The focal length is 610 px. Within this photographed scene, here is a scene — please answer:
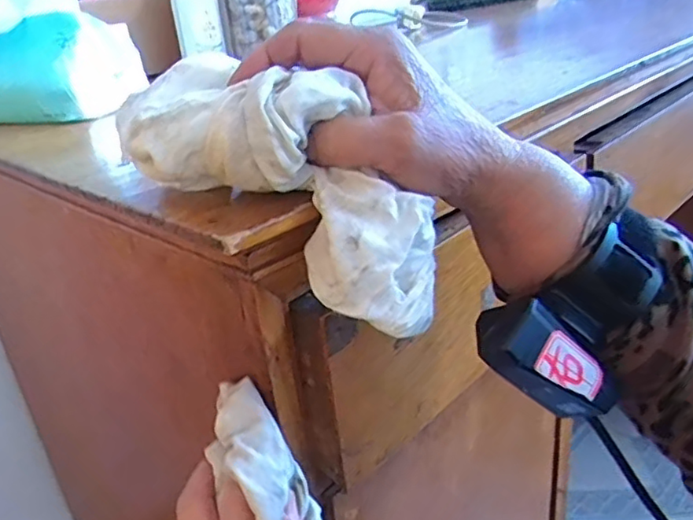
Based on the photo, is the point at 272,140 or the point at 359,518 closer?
the point at 272,140

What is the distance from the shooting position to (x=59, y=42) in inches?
19.93

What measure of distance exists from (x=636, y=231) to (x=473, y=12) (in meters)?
0.985

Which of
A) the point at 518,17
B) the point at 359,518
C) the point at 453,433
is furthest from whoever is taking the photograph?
the point at 518,17

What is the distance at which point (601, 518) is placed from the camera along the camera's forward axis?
1045 mm

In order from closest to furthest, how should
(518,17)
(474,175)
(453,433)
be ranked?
(474,175) → (453,433) → (518,17)

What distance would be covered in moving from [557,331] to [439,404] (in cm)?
14.1

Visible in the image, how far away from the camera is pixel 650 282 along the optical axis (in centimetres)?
28.3

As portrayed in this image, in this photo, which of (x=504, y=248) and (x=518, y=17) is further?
(x=518, y=17)

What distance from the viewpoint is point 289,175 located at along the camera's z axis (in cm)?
25.6

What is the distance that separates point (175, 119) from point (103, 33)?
0.318 metres

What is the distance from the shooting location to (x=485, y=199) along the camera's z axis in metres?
0.285

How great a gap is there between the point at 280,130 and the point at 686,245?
0.197 meters

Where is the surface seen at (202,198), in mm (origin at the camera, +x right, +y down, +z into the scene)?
(-69, -29, 290)

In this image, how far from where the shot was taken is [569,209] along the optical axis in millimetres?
281

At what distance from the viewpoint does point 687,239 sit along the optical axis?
0.296 m

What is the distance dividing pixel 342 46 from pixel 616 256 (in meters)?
0.155

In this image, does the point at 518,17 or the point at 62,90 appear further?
the point at 518,17

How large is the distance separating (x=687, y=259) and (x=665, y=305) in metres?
0.025

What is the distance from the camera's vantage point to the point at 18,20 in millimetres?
496

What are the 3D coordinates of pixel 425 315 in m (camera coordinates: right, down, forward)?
(0.037, 0.026, 0.285)

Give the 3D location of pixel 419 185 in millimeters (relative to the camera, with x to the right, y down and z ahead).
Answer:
(32, -33, 269)

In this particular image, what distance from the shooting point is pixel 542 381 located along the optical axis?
28.1 cm
